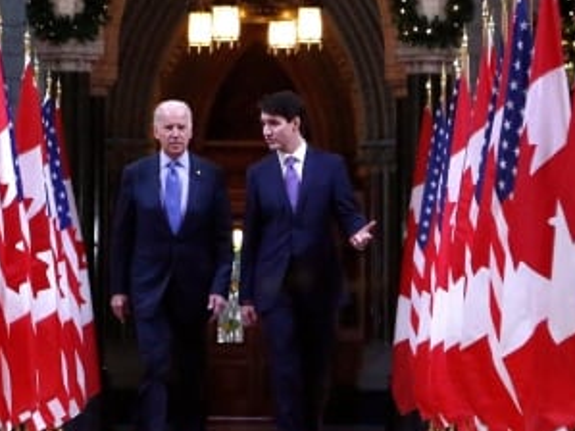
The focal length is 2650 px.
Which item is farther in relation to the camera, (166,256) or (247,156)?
(247,156)

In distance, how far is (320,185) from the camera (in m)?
14.8

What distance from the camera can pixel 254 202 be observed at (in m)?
14.9

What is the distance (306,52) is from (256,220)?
86.9ft

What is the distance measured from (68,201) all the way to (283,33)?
24.3 ft

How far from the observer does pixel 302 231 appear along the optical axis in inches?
580

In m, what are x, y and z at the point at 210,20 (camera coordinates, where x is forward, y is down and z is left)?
(28.78, -2.12, 0.84)

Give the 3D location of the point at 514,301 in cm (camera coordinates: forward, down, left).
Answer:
(1371, 44, -117)

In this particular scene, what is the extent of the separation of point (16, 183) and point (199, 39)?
11104 mm

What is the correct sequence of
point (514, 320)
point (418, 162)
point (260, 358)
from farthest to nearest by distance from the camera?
point (260, 358) > point (418, 162) > point (514, 320)

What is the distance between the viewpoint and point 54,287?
1949cm

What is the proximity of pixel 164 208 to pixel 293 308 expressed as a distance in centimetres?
94

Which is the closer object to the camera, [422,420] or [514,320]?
[514,320]

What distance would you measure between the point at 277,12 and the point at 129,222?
1477 cm

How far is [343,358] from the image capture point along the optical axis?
103 feet

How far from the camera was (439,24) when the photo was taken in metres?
24.4

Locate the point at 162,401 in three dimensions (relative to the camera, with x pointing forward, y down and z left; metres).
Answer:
(14.93, 1.04, 0.70)

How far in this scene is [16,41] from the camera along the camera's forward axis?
34.3 m

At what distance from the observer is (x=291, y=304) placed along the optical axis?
1471 cm

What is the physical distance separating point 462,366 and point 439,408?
7.14 feet

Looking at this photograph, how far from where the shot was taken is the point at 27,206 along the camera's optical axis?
1876cm

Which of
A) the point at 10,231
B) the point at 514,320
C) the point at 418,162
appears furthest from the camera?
the point at 418,162

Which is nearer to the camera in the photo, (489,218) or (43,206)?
(489,218)
